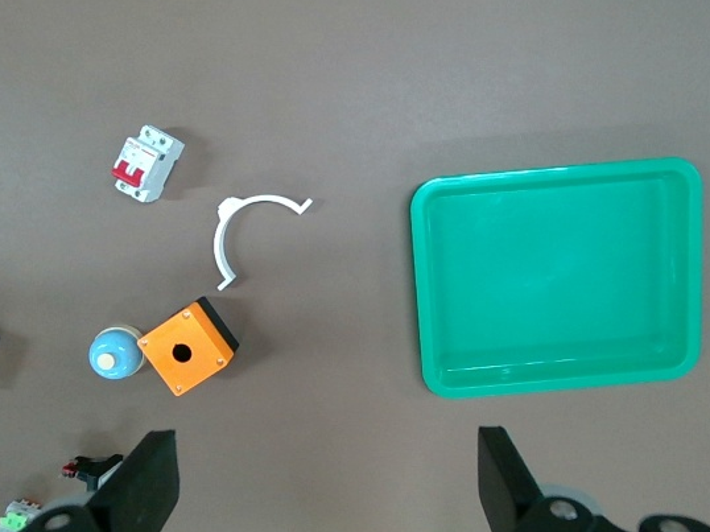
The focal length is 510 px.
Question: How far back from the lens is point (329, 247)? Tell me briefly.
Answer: In camera coordinates, point (329, 247) has a depth of 61.2 centimeters.

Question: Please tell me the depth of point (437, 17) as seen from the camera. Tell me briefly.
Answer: The image puts point (437, 17) at a depth of 56.2 centimeters.

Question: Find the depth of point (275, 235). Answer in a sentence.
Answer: From the viewpoint of this photo, point (275, 235) is 61.0 centimeters away.

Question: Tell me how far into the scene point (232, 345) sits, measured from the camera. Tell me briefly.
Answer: Point (232, 345) appears at a camera distance of 61.4 centimeters.

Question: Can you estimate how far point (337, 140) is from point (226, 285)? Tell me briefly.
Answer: The straight-line distance between point (226, 285) and point (337, 140) is 21.9 centimeters.

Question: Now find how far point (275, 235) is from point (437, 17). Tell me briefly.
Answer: Straight-line distance, point (437, 17) to point (275, 235): 31.0 centimeters.

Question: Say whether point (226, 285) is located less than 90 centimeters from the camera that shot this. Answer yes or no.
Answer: yes

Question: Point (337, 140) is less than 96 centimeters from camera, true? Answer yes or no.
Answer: yes

